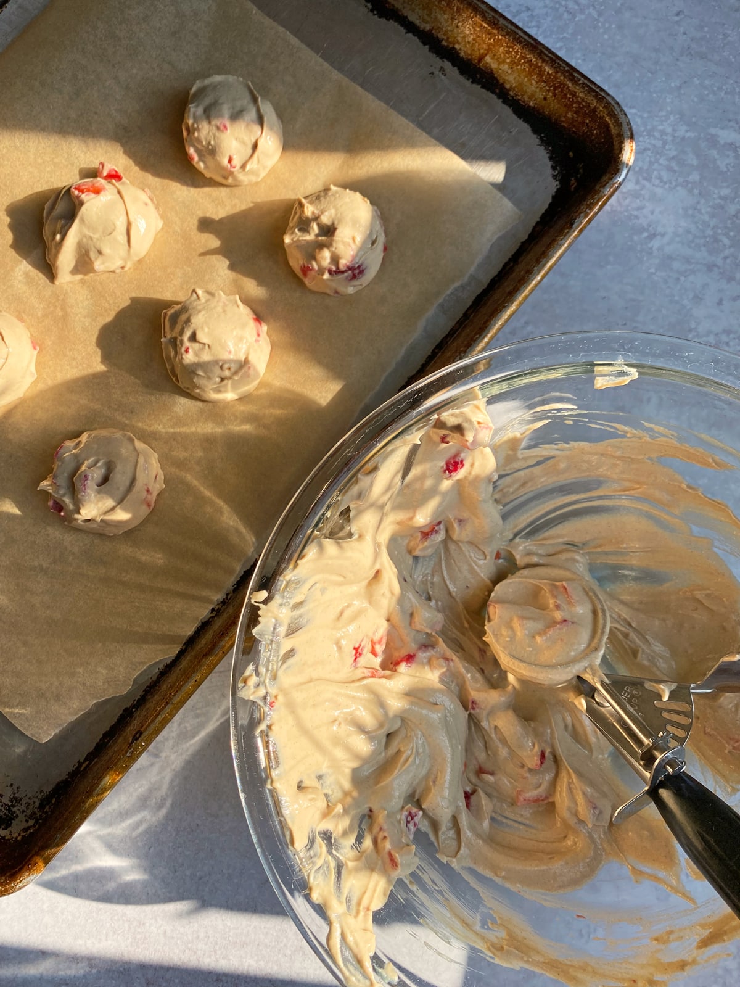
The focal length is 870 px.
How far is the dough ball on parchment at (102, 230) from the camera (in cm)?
32.5
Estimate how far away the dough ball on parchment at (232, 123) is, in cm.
32.4
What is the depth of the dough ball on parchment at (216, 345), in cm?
32.4
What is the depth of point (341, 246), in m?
0.322
